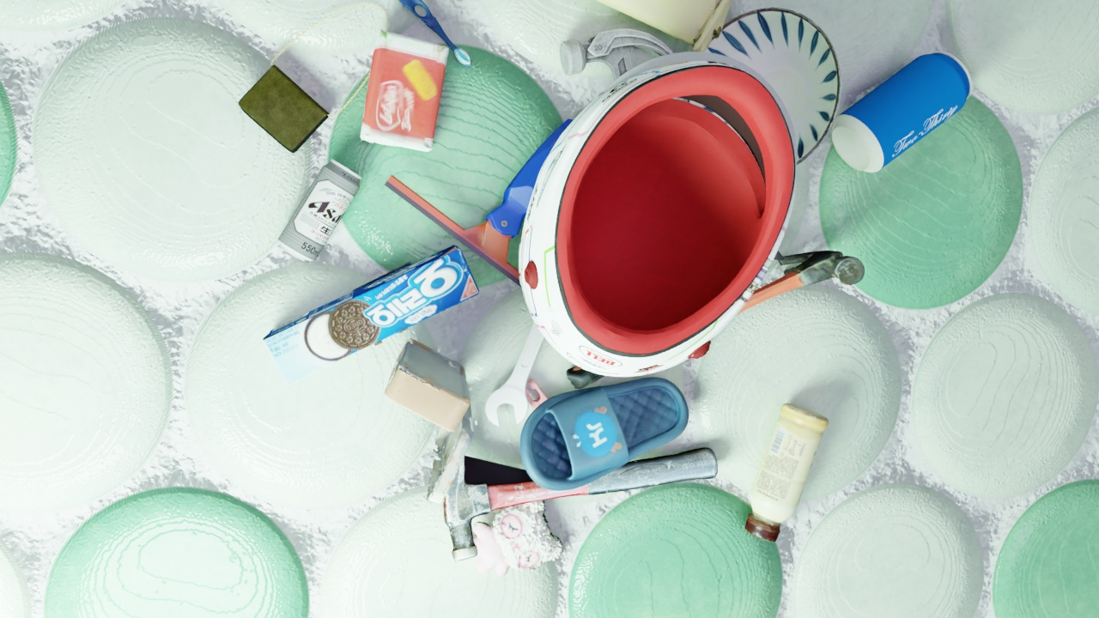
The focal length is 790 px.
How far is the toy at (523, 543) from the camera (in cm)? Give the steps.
Opposite edges: (477, 560), (560, 541)
Physical size parallel to the image plane ≈ 9.8 cm
Size in the image = sqrt((560 - 477)^2 + (560 - 541)^2) = 85 px
Distance = focal length * physical size / size in the image = 790 * 9.8 / 85 = 91.1 cm
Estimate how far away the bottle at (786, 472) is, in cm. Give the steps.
Opposite edges: (806, 410), (759, 537)
Physical size parallel to the image plane ≈ 16.4 cm
Size in the image = sqrt((806 - 759)^2 + (537 - 410)^2) = 135 px
Distance = focal length * physical size / size in the image = 790 * 16.4 / 135 = 96.0 cm
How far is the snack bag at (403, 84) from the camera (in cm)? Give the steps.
Opposite edges: (413, 38), (395, 147)
Physical size parallel to the image plane ≈ 11.6 cm
Size in the image = sqrt((413 - 395)^2 + (147 - 38)^2) = 110 px
Distance = focal length * physical size / size in the image = 790 * 11.6 / 110 = 83.3 cm
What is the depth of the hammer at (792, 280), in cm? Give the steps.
Opposite edges: (574, 388), (854, 257)
Physical size parallel to the image plane ≈ 34.9 cm
Size in the image = sqrt((854 - 574)^2 + (388 - 257)^2) = 309 px
Distance = focal length * physical size / size in the image = 790 * 34.9 / 309 = 89.2 cm
